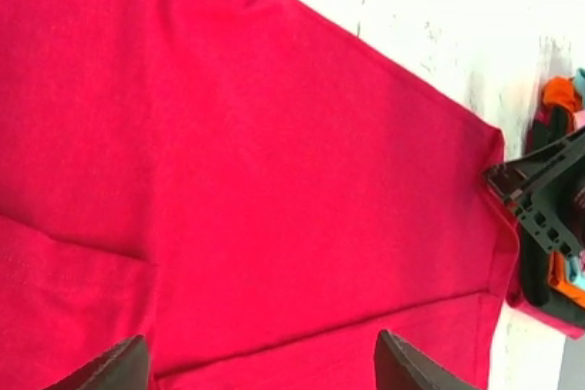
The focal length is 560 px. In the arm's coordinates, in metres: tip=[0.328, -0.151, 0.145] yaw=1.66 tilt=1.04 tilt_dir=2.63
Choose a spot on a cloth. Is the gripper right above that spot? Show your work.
Cloth: pixel (80, 140)
Spot straight below the gripper: (52, 301)
Offset right in the image ~ 0.014 m
Offset up in the image ~ 0.071 m
Image right, in the arm's axes = (cos(yaw), sin(yaw)) = (cos(1.66), sin(1.66)) = (-0.089, 0.996)
Image up, in the arm's axes = (-sin(yaw), cos(yaw)) = (-0.996, -0.089)
Move = offset right * image right + offset up * image up = 0.014 * (-0.089, 0.996) + 0.071 * (-0.996, -0.089) = (-0.072, 0.008) m
New position = tip + move = (0.328, -0.151) + (-0.072, 0.008) = (0.256, -0.143) m
Length of the move = sqrt((-0.072)**2 + 0.008**2) = 0.072 m
Lined up (within 0.02 m)? 0.072 >= 0.02, so no
